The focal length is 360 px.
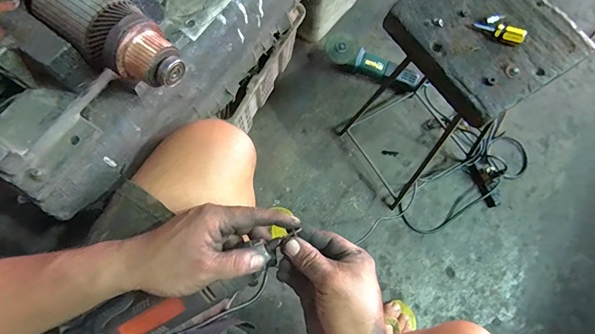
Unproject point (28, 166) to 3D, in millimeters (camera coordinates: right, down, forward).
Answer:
(-285, 0, 380)

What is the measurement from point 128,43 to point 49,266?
8.47 inches

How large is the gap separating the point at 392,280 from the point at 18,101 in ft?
2.750

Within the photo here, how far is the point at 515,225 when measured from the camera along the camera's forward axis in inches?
38.20

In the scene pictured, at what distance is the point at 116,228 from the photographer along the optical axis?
40.0 cm

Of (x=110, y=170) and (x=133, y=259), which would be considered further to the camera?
(x=110, y=170)

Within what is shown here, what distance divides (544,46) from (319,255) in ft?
1.649

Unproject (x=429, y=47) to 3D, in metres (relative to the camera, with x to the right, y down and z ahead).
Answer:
(0.207, -0.189, 0.565)

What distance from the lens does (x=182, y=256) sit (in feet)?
1.063

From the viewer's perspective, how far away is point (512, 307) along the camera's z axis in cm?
90.5

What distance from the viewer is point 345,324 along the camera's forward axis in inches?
12.77

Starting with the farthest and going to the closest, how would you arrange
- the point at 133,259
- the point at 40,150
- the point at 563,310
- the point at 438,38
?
the point at 563,310 > the point at 438,38 > the point at 40,150 > the point at 133,259

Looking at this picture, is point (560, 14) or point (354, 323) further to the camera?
point (560, 14)

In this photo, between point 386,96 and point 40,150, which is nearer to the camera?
point 40,150

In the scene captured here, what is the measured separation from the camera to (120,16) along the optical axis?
0.341 m

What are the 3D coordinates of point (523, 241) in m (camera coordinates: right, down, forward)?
(0.604, 0.200, 0.958)

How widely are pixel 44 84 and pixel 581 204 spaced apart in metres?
1.234

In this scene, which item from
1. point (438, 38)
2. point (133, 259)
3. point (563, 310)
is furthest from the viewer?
point (563, 310)

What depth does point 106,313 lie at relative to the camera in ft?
1.209

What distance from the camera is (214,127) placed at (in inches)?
16.94

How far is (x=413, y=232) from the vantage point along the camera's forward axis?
95.2 centimetres

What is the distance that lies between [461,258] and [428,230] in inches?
4.22

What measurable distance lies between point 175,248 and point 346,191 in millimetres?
703
